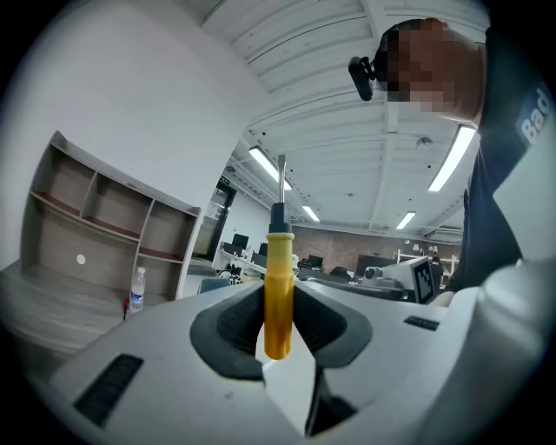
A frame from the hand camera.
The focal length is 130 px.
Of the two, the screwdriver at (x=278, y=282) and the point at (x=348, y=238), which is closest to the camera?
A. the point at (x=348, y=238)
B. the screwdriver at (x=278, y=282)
B.
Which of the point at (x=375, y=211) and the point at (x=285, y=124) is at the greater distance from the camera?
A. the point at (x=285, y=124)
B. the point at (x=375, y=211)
B.
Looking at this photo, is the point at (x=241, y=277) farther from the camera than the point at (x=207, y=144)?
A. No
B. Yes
B.
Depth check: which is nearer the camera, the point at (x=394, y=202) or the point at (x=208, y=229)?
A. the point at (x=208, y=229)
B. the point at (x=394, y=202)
B.
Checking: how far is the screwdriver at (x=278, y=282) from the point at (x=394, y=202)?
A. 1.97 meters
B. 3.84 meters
B.
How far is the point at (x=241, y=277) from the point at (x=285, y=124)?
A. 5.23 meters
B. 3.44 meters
B.
